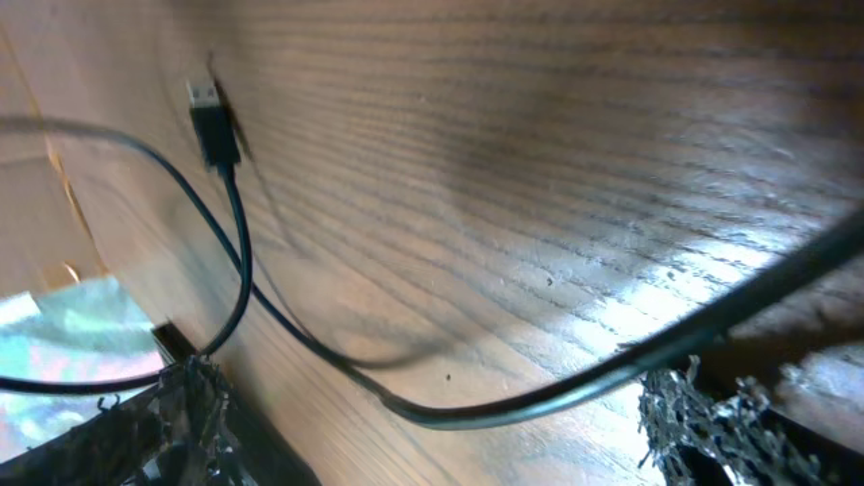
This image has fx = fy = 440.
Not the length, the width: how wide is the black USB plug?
1.5 cm

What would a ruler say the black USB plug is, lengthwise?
4.4 cm

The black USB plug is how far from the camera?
19.3 cm

